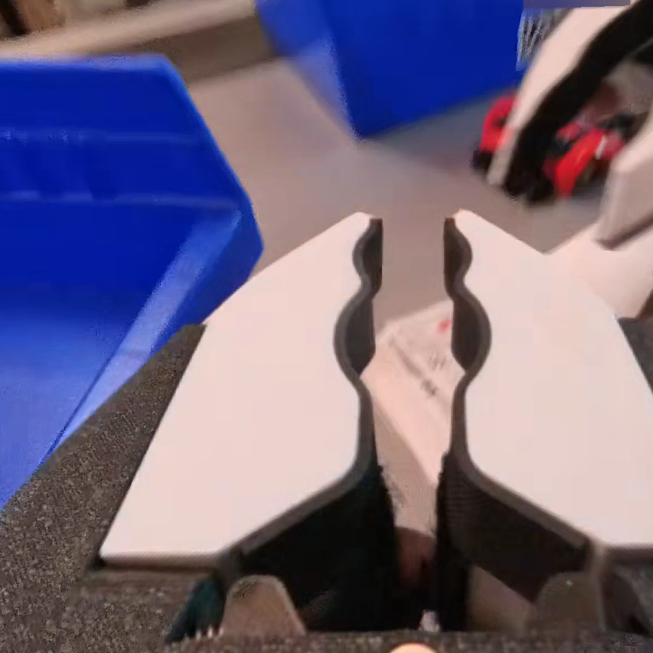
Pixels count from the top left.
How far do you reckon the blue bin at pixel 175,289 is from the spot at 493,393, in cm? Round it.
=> It comes to 14 centimeters.
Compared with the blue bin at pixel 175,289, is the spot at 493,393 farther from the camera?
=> Nope
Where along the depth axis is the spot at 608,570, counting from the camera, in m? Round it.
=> Roughly 0.06 meters from the viewpoint.
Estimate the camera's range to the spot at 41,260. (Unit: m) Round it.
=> That's 0.28 meters.
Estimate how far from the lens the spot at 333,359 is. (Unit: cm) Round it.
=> The depth is 9 centimeters.
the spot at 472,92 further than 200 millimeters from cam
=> Yep
